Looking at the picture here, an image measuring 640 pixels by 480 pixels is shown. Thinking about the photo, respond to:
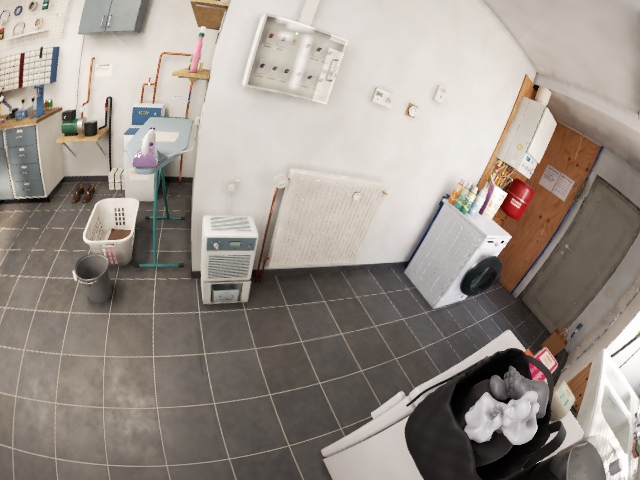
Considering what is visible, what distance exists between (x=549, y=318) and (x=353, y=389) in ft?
10.127

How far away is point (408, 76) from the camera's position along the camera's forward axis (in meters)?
1.343

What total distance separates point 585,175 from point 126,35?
5.209 m

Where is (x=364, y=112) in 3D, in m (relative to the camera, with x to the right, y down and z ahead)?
(0.264, -0.756, 1.414)

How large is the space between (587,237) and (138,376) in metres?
4.441

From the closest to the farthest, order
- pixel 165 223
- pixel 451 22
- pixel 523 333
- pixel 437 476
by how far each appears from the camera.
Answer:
pixel 437 476 → pixel 451 22 → pixel 165 223 → pixel 523 333

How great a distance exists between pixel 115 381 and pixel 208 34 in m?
2.850

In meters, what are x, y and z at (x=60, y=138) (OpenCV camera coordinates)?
(-2.478, -0.969, 1.478)

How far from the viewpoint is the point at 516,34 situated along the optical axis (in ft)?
4.045

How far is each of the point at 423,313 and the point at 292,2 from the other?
2.397m

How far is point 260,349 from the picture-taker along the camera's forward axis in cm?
141.9

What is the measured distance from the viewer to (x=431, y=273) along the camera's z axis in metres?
2.216

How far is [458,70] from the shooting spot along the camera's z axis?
1.412 meters

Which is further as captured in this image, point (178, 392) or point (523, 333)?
point (523, 333)

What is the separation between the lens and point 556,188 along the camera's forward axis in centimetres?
232.4

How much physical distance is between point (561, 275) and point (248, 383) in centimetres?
371.0

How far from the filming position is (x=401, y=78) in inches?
52.72

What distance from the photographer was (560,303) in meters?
2.331

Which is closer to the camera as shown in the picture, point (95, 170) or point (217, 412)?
point (217, 412)

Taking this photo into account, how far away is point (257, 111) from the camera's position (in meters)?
1.191

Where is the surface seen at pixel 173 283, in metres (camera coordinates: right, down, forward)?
(-0.997, 0.296, 1.576)

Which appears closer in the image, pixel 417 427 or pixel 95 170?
pixel 417 427

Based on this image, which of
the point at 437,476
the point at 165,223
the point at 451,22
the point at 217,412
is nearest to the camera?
the point at 437,476
